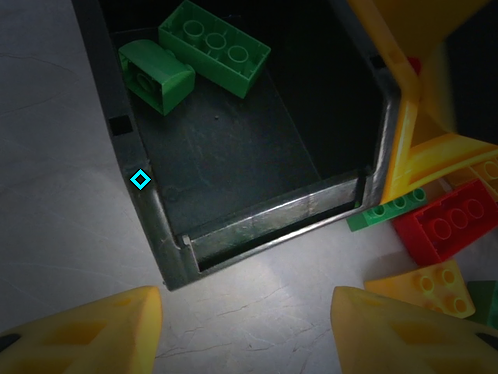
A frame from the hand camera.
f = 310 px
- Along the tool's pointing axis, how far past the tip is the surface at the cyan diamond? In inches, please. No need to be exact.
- 1 in
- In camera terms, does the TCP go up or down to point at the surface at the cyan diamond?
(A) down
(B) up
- B
